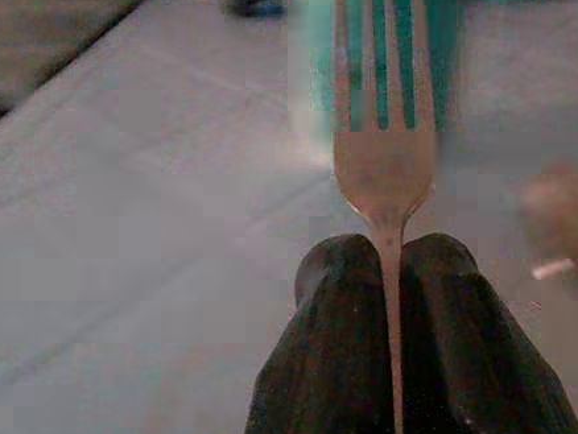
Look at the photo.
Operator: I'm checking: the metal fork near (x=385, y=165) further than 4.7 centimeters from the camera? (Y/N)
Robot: Y
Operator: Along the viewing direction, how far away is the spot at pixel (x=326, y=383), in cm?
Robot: Estimated at 6.1 centimeters.
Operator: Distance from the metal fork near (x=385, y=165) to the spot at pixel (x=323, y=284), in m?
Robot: About 0.043 meters apart.
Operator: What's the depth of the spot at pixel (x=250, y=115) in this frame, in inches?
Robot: The spot at pixel (x=250, y=115) sits about 11.6 inches away.
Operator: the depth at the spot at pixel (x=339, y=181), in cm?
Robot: It's 11.2 centimeters away.
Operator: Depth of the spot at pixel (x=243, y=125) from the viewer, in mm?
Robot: I'd estimate 283 millimeters.
